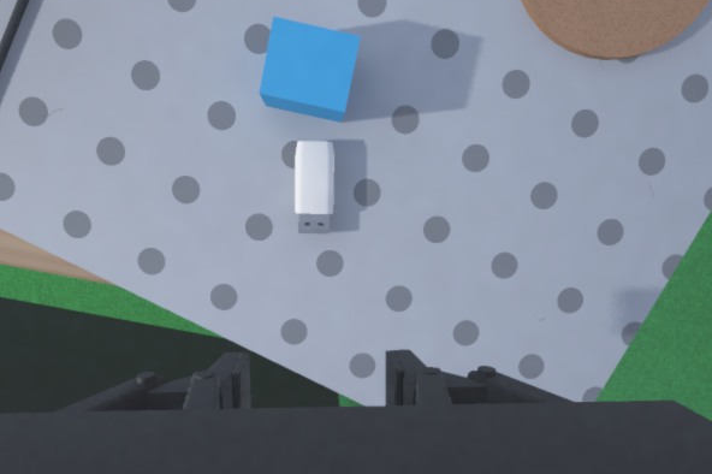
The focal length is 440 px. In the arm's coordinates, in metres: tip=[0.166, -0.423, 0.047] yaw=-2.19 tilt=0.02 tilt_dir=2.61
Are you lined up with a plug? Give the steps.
Plug: pixel (314, 185)
Where the gripper would land: (317, 320)
Gap right in the image ≈ 0.000 m
Gap up in the image ≈ 0.064 m
Image right, in the arm's axes = (cos(yaw), sin(yaw)) = (cos(-2.19), sin(-2.19)) = (-0.580, -0.814)
Image up, in the arm's axes = (-sin(yaw), cos(yaw)) = (0.814, -0.580)
Move = gap right · image right + gap up · image up = 0.000 · (-0.580, -0.814) + 0.064 · (0.814, -0.580) = (0.052, -0.037) m
New position = tip + move = (0.166, -0.423) + (0.052, -0.037) = (0.218, -0.460) m
Length of the move = √(0.052² + (-0.037)²) = 0.064 m
Lined up (within 0.02 m)? 0.064 ≥ 0.02, so no
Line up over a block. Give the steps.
Block: pixel (308, 69)
Where the gripper would land: (317, 320)
Gap right in the image ≈ -0.002 m
Gap up in the image ≈ 0.109 m
Image right, in the arm's axes = (cos(yaw), sin(yaw)) = (cos(-2.19), sin(-2.19)) = (-0.580, -0.814)
Image up, in the arm's axes = (-sin(yaw), cos(yaw)) = (0.814, -0.580)
Move = gap right · image right + gap up · image up = -0.002 · (-0.580, -0.814) + 0.109 · (0.814, -0.580) = (0.090, -0.062) m
New position = tip + move = (0.166, -0.423) + (0.090, -0.062) = (0.256, -0.485) m
Length of the move = √(0.090² + (-0.062)²) = 0.109 m
Lined up already (within 0.02 m)? 0.109 ≥ 0.02, so no
